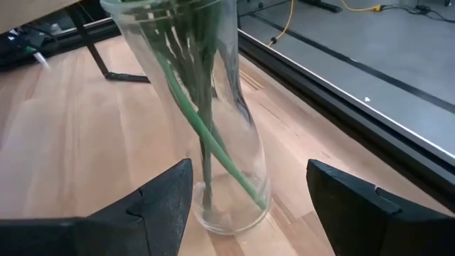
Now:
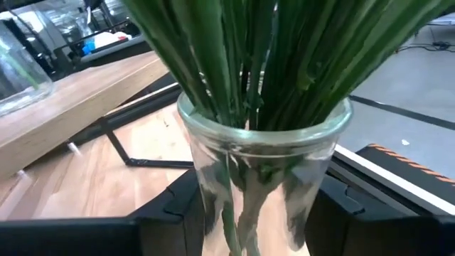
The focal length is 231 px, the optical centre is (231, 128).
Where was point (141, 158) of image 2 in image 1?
[122, 72]
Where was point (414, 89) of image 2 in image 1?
[388, 50]
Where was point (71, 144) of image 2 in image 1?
[38, 55]
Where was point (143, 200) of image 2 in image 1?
[129, 108]
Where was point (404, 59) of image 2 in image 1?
[386, 19]
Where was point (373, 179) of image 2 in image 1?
[340, 96]
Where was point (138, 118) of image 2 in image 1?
[115, 36]
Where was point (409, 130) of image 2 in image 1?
[375, 89]
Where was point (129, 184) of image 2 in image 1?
[110, 95]
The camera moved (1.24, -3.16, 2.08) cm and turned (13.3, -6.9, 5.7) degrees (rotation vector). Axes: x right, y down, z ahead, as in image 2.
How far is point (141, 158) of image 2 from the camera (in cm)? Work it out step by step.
In image 1: (122, 72)
Lens distortion: small
Without the rotation = (122, 72) rotated by (-13.3, 6.9, -5.7) degrees = (154, 137)
Disparity in y = 137 - 158 = -21 px
Pixels from centre = 137 - 128 = 9 px
Depth = (focal length * move down - pixels from centre * move ahead) / disparity = (231 * (-3.16) - 9 * 2.08) / (-21) = (-729.96 - 18.72) / (-21) = -748.68 / (-21) = 35.7 cm
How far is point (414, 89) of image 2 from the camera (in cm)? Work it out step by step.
In image 1: (388, 50)
Lens distortion: small
Without the rotation = (388, 50) rotated by (-13.3, 6.9, -5.7) degrees = (415, 85)
Disparity in y = 85 - 89 = -4 px, too small to triangulate
Estimated depth ~ 174.2 cm
